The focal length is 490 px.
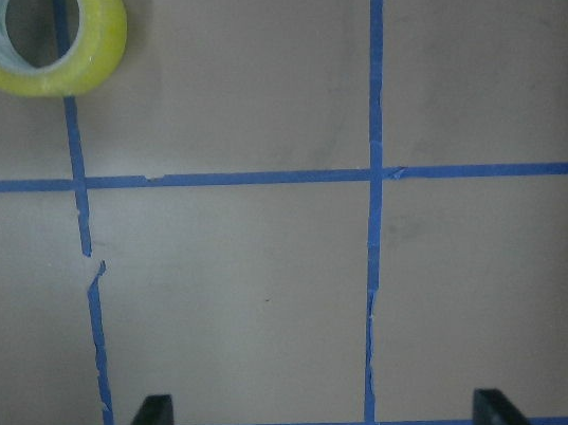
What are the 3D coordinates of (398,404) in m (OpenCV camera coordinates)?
(0.106, 0.178, 0.451)

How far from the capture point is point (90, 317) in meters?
0.432

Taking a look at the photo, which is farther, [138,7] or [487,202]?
[487,202]

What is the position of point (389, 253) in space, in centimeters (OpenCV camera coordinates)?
(9.0, 3.5, 41.9)

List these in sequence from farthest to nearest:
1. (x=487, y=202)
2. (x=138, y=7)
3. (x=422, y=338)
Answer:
1. (x=422, y=338)
2. (x=487, y=202)
3. (x=138, y=7)

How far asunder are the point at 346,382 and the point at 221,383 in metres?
0.114

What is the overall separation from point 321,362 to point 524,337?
0.183m

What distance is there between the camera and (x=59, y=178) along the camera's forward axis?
1.331ft

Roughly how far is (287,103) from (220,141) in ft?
0.202

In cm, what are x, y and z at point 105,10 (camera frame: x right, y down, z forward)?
(-12.2, -13.8, 33.8)

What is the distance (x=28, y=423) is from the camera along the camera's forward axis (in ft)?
1.496

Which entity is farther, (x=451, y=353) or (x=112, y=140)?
(x=451, y=353)

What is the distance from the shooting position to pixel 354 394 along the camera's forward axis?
17.67 inches

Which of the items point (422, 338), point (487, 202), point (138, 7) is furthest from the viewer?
point (422, 338)

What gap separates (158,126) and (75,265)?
0.142m

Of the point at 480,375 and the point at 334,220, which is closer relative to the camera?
the point at 334,220

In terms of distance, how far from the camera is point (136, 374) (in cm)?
44.4

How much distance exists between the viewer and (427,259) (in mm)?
420

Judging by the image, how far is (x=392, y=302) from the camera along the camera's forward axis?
1.408ft

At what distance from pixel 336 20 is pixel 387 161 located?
0.116m

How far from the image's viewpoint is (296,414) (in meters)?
0.453

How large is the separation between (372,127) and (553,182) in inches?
6.21

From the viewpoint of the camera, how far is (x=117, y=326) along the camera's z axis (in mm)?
434
